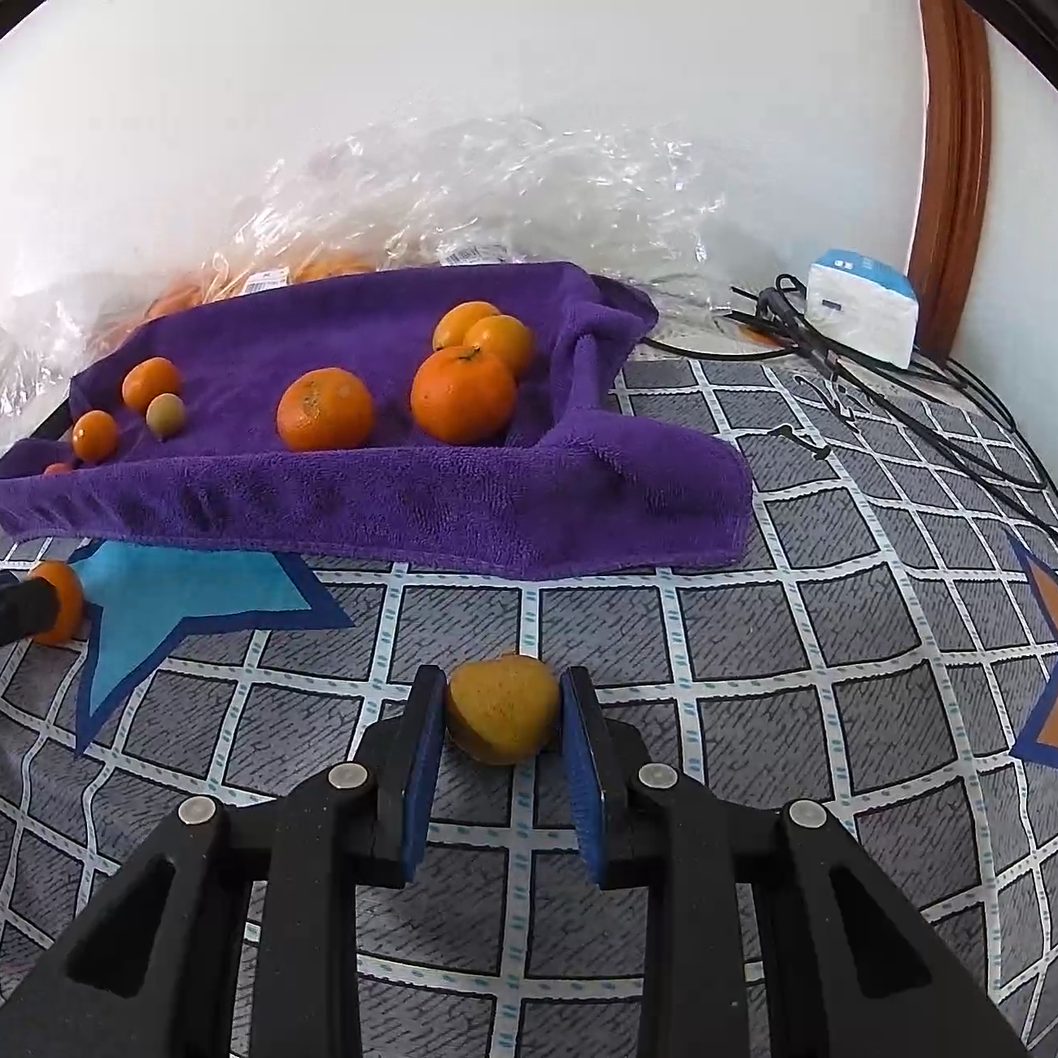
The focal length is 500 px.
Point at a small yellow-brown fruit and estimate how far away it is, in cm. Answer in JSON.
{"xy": [501, 710], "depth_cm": 10.3}
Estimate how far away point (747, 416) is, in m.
0.204
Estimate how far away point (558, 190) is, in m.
0.303
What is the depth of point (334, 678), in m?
0.135
